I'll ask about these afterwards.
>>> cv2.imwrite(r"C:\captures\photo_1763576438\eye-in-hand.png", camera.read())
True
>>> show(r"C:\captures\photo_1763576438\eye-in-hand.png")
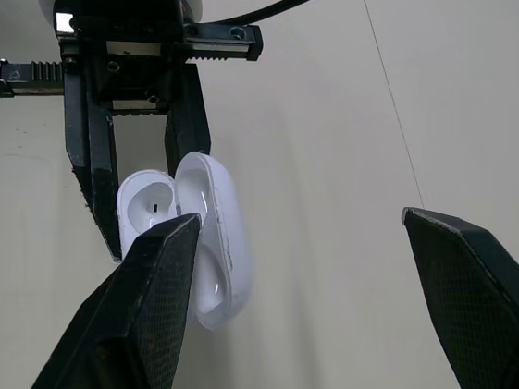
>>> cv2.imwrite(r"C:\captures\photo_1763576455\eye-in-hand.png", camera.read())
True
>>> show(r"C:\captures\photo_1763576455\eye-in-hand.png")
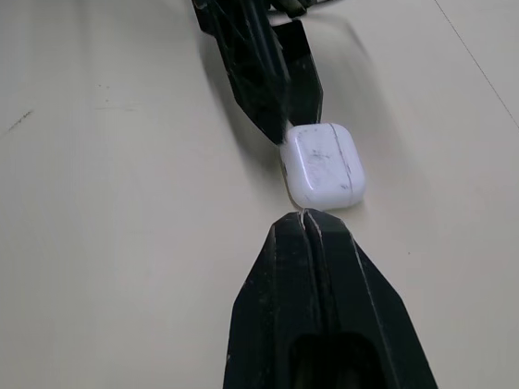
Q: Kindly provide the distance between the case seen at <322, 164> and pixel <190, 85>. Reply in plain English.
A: approx 0.103 m
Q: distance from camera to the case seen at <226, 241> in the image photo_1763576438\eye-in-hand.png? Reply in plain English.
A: Roughly 0.101 m.
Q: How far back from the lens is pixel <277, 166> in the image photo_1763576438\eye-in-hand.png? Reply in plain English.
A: It's 0.280 m away.
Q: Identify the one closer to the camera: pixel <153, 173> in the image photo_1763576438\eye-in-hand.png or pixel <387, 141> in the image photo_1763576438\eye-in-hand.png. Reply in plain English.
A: Pixel <153, 173> in the image photo_1763576438\eye-in-hand.png is nearer.
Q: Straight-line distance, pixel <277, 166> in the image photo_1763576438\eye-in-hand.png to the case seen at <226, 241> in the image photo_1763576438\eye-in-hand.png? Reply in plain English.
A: I get 0.184 m.
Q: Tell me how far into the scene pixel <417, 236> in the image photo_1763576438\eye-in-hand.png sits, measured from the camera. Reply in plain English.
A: About 0.094 m.
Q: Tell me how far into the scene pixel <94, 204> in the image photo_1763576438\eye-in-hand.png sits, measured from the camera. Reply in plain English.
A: Looks like 0.127 m.
